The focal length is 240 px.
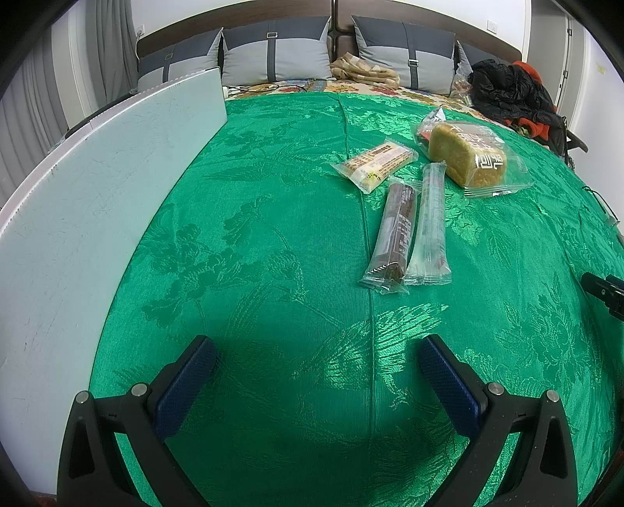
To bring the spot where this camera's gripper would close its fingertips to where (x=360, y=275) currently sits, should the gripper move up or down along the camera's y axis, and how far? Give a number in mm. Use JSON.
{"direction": "up", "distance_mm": 30}

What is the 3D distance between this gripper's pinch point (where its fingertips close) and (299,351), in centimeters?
2.2

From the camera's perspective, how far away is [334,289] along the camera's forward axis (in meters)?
0.132

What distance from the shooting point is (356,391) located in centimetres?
9.8

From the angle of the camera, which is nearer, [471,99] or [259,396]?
[259,396]

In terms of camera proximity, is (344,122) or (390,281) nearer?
(390,281)

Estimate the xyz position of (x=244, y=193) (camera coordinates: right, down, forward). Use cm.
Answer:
(-5.9, -6.2, 18.8)

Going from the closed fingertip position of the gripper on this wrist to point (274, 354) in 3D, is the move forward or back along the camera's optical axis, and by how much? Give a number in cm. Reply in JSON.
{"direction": "back", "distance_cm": 2.1}

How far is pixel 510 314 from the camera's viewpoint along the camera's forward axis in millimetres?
116

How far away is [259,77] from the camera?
854mm

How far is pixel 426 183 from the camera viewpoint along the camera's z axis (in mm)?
171

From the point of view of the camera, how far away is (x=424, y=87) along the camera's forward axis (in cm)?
87.5

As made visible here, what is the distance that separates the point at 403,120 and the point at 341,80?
0.851m

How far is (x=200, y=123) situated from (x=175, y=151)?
0.073 metres

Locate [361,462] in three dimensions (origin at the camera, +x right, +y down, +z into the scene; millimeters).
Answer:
(20, 84, 77)

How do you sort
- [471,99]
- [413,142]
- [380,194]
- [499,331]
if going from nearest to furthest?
1. [499,331]
2. [380,194]
3. [413,142]
4. [471,99]

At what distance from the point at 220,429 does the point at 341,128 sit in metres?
0.331

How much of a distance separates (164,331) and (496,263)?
224mm

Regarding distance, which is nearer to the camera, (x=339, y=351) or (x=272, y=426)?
(x=272, y=426)

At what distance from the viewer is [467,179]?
17.8cm

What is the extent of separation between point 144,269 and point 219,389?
10.5 cm

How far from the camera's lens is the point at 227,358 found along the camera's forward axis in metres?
0.108

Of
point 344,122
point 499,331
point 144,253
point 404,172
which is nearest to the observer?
point 499,331

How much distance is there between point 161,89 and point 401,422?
308 mm

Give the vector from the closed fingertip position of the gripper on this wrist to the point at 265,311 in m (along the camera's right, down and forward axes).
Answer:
(-0.026, -0.012, -0.006)

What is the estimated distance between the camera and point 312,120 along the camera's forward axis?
0.299 m

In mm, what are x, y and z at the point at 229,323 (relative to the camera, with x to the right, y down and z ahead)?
(-45, 30, 119)
